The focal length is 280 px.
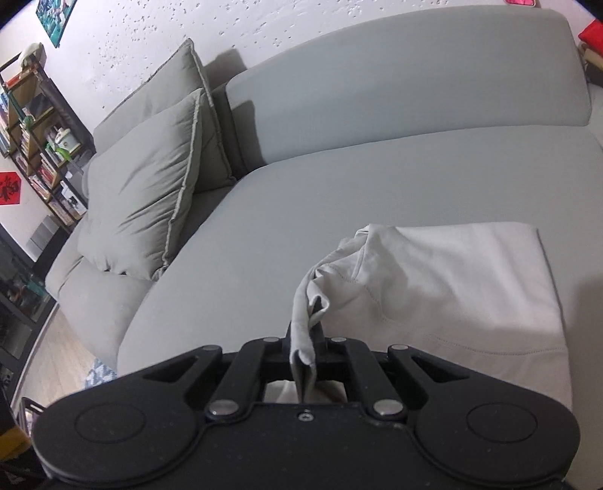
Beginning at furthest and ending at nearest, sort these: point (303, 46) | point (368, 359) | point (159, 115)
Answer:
1. point (159, 115)
2. point (303, 46)
3. point (368, 359)

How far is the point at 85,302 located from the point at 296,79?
2.697 ft

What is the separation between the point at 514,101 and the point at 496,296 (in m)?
0.443

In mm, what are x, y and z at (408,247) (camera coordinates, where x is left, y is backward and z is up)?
(-90, -244, 13)

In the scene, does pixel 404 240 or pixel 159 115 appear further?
pixel 159 115

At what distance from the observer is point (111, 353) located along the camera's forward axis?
46.1cm

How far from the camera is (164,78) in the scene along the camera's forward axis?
63.9 centimetres

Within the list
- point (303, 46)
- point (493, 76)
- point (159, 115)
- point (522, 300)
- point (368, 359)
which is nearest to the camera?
point (368, 359)

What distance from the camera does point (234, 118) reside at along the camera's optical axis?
0.717m

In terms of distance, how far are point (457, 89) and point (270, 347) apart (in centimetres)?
56.8

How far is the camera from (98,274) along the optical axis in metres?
0.689

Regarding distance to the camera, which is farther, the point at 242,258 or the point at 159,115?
the point at 159,115

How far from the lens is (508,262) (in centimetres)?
20.4

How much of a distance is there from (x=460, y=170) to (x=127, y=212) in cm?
77.6

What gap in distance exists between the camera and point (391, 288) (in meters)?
0.218

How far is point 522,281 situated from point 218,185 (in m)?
0.793

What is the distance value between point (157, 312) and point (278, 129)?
52.1cm

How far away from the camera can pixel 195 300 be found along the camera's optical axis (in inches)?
16.34

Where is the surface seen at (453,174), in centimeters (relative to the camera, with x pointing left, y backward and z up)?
(-21.6, -36.7, 13.1)

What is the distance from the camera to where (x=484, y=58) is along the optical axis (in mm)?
349

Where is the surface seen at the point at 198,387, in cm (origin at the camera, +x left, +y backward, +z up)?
(3.1, -6.8, -3.5)

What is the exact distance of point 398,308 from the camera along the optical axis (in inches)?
8.23

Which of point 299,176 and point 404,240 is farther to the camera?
point 299,176
